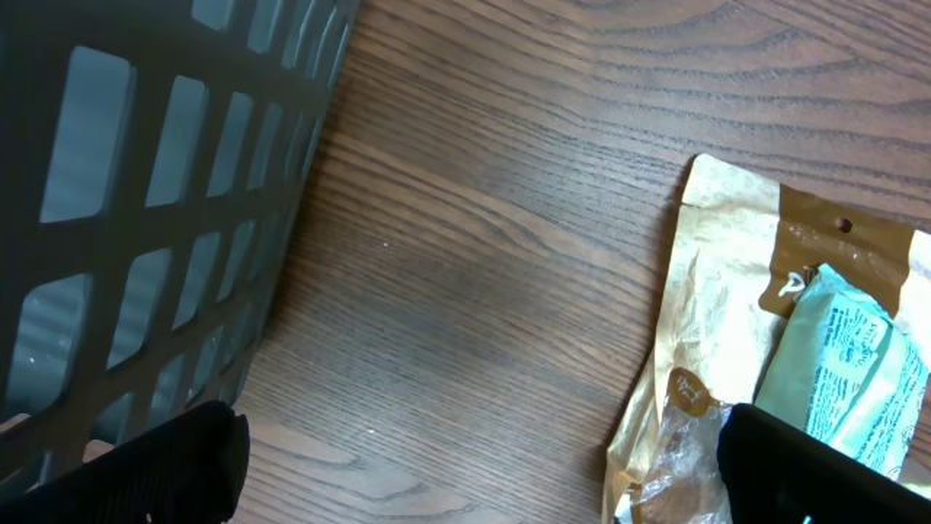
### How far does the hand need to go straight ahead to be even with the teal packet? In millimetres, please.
80 mm from the fingertips.

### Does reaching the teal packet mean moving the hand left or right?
Should be right.

